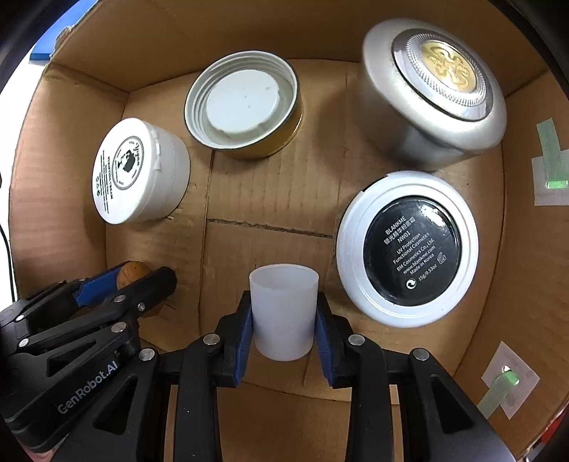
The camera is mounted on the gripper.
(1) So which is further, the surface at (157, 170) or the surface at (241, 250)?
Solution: the surface at (241, 250)
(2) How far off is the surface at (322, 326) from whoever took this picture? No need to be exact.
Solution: 9 cm
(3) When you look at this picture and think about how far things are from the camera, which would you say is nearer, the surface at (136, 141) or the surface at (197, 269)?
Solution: the surface at (136, 141)
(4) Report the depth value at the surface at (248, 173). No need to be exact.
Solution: 11 cm
